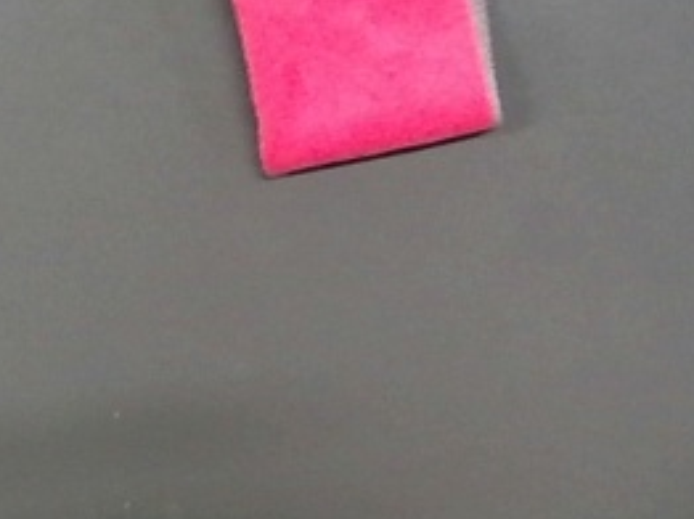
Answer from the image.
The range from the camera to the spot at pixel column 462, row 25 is 20.0in.
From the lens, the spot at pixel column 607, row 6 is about 20.4in away.
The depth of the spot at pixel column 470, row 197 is 21.0in.
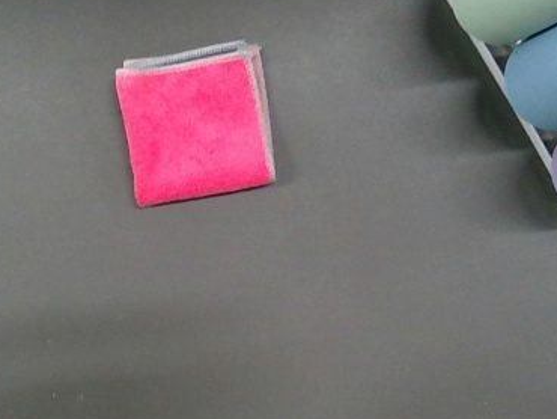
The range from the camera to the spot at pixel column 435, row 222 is 20.8in.
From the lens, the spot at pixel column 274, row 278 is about 20.6in away.
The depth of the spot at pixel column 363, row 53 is 20.1in.
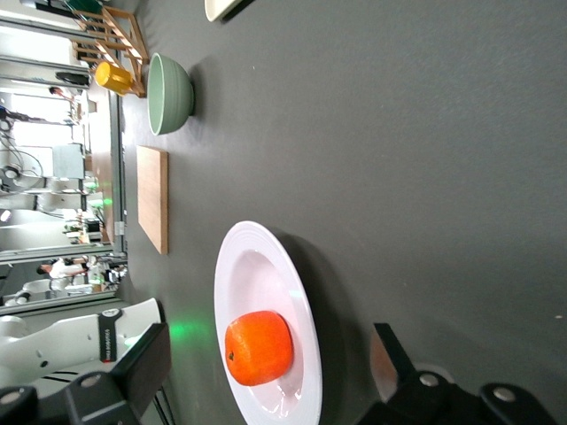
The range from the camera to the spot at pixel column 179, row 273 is 27.7in.
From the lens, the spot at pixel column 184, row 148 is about 24.5in away.
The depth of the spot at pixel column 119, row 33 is 37.9in.
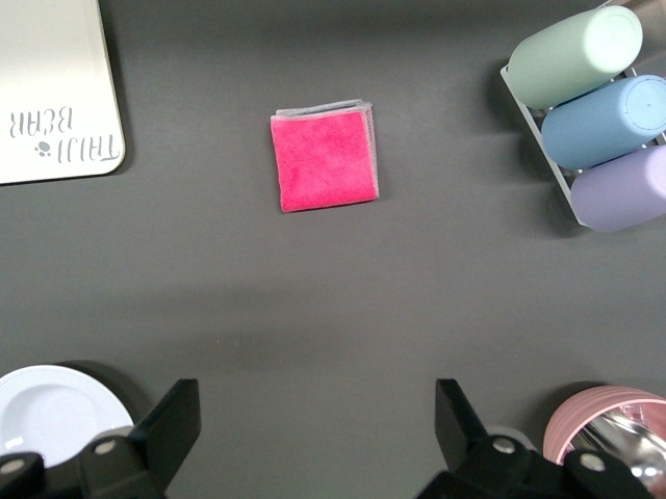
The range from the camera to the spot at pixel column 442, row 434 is 5.4in.
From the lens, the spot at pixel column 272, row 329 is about 21.3in away.
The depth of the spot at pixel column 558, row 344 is 21.3in.
